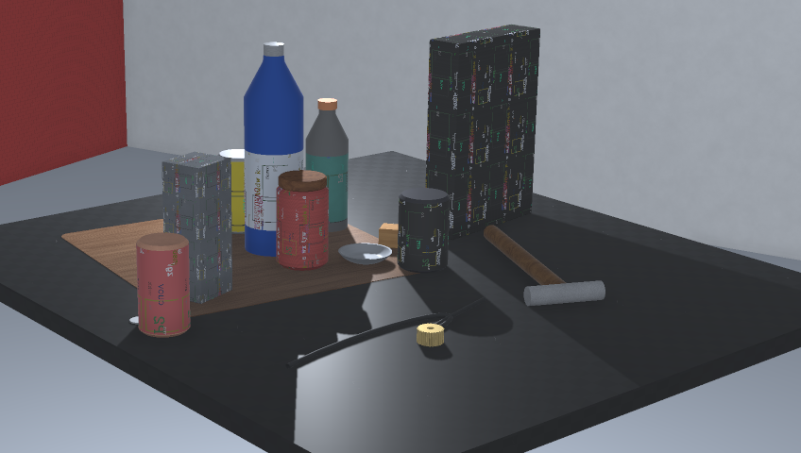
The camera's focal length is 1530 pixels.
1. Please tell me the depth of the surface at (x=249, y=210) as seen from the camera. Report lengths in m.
2.27 meters from the camera.
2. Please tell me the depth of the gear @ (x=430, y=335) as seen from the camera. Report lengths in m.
1.94 meters from the camera.
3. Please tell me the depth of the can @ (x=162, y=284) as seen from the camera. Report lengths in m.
1.93 meters from the camera.
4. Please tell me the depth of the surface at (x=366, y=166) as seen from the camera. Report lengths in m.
2.81 meters from the camera.
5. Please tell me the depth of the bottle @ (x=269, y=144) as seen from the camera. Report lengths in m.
2.23 meters from the camera.
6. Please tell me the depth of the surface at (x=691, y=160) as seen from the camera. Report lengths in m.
5.48 meters from the camera.
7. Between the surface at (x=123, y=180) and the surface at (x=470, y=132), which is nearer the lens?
The nearer one is the surface at (x=470, y=132).
